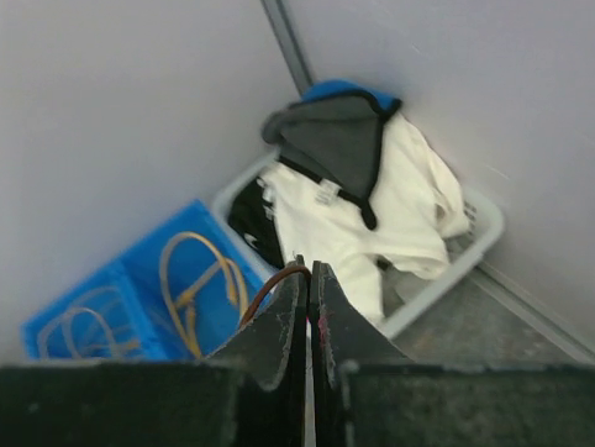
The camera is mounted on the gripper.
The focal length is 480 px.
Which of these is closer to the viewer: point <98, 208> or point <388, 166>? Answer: Point <388, 166>.
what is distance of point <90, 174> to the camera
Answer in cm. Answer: Around 66.8 cm.
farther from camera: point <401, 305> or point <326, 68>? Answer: Point <326, 68>.
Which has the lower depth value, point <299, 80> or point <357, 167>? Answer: Point <357, 167>.
